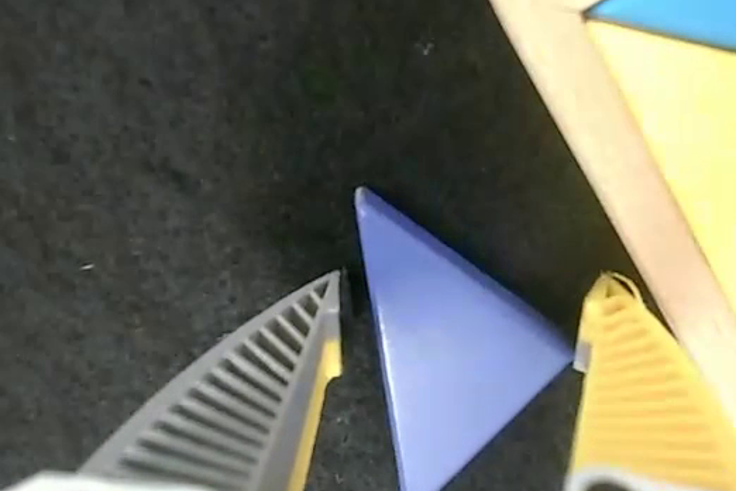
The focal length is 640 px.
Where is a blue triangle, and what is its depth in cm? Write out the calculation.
Location: (468, 353)
Edges: (381, 352), (548, 326)
Apparent span = √((548 − 381)² + (352 − 326)²) = 169 px
Real span ≈ 2.8 cm
Depth = focal length × real span ÷ apparent span = 640 × 2.8 ÷ 169 = 10.6 cm
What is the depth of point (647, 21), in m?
0.088
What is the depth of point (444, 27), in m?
0.090
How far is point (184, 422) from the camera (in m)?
0.086
